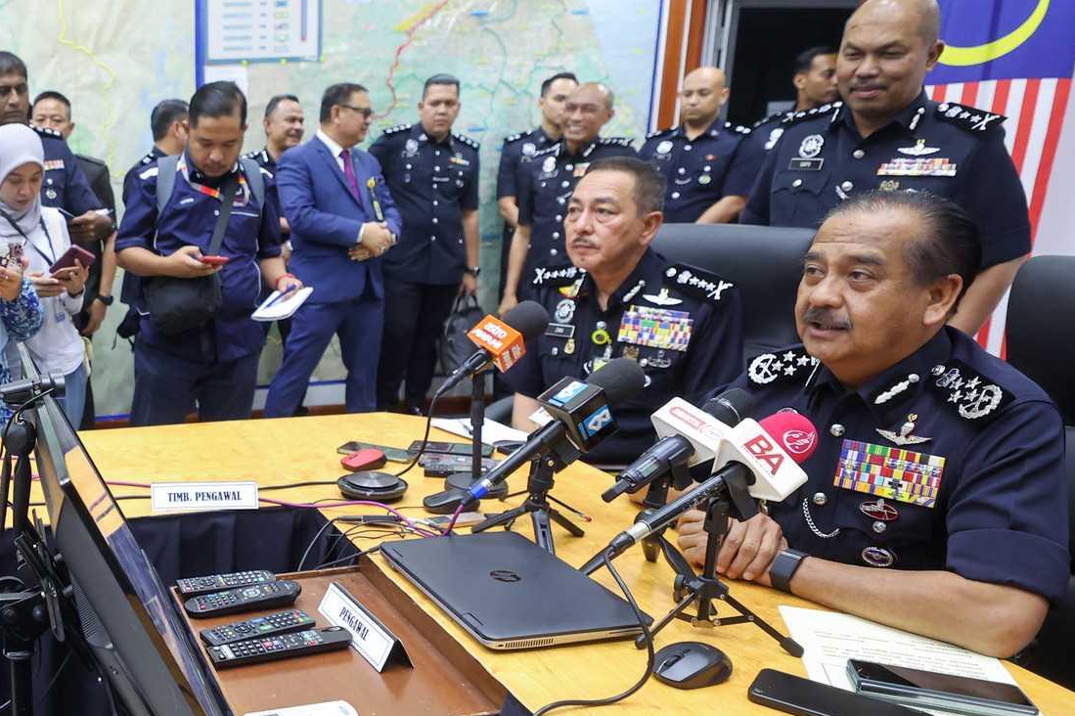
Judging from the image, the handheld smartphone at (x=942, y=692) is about 16.0 cm long.
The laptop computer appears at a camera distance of 125.8 cm.
